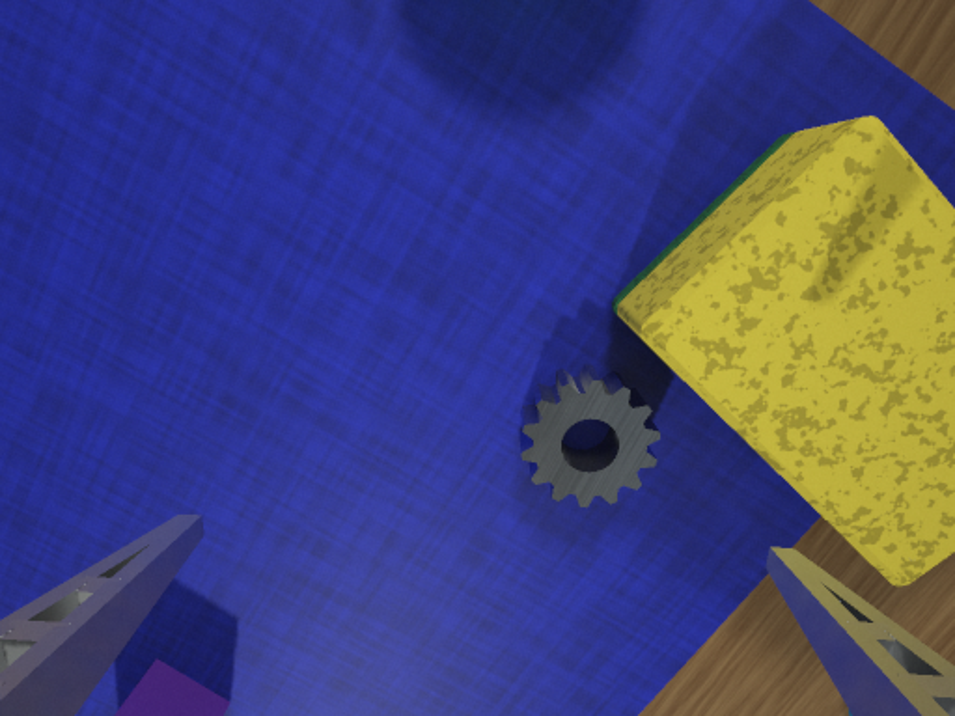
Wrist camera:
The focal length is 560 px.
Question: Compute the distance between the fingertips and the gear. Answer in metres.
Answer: approximately 0.063 metres

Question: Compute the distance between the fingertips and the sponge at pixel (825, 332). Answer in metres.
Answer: approximately 0.082 metres

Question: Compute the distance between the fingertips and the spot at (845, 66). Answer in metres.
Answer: approximately 0.137 metres

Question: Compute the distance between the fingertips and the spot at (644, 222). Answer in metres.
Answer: approximately 0.091 metres

